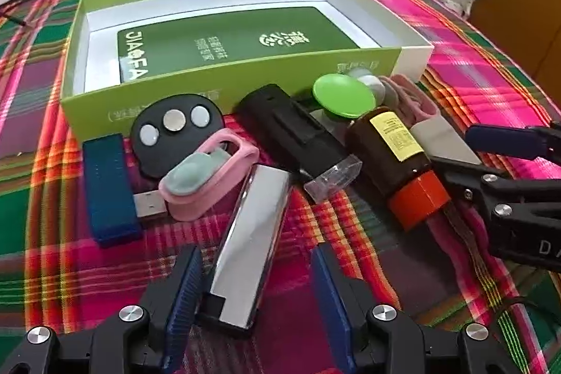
Give me the width of the silver bar at pixel (250, 232), please. Use a full sentence. Answer: Width-wise, the silver bar at pixel (250, 232) comes in at 2.1 centimetres.
distance from camera to the silver bar at pixel (250, 232)? Use a full sentence. Answer: The scene depth at the silver bar at pixel (250, 232) is 12.7 centimetres.
